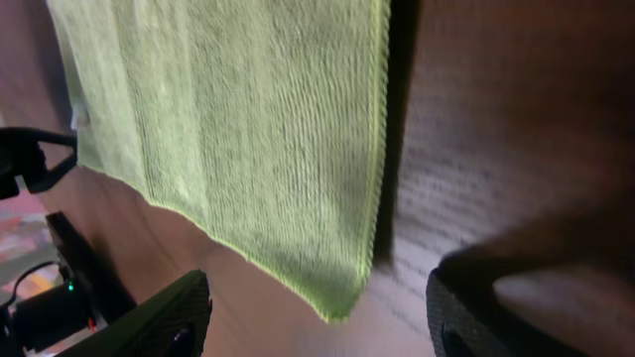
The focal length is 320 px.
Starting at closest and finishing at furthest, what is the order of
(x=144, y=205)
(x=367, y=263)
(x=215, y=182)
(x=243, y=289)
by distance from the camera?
(x=367, y=263)
(x=215, y=182)
(x=243, y=289)
(x=144, y=205)

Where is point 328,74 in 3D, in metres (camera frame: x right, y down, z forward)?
(0.004, -0.031, 0.098)

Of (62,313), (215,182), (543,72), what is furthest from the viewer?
(62,313)

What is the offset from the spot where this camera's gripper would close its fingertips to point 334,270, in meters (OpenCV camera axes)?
(0.008, -0.001, 0.021)

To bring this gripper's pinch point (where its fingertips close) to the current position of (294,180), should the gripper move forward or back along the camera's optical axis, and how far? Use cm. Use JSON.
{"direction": "forward", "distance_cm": 2.5}

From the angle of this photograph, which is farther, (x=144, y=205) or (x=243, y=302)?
(x=144, y=205)

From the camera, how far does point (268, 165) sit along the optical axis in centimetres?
12.8

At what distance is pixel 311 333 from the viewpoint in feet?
0.48

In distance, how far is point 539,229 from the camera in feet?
0.24

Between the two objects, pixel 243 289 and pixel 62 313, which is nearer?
pixel 243 289

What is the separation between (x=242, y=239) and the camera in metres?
0.15

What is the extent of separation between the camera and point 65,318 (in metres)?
0.37

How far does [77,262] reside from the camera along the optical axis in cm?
41.6

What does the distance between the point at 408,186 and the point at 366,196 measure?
1.4cm

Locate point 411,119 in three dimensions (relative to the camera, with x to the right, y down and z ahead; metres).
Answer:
(0.026, -0.015, 0.086)

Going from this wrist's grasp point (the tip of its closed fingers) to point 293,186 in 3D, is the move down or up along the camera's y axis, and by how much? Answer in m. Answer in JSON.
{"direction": "up", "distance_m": 0.031}

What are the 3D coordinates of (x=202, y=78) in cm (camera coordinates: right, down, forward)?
(-4.9, -4.3, 14.2)

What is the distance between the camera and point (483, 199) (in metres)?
0.08

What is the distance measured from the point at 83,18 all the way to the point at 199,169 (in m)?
0.14

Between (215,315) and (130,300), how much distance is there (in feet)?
0.71

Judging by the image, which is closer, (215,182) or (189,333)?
(189,333)

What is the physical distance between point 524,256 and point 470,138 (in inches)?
1.23

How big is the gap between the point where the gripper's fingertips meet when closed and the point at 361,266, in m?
0.02

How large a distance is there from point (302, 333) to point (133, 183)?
0.16m

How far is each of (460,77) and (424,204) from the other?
35 mm

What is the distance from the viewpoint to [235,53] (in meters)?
0.12

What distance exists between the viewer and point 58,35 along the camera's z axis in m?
0.26
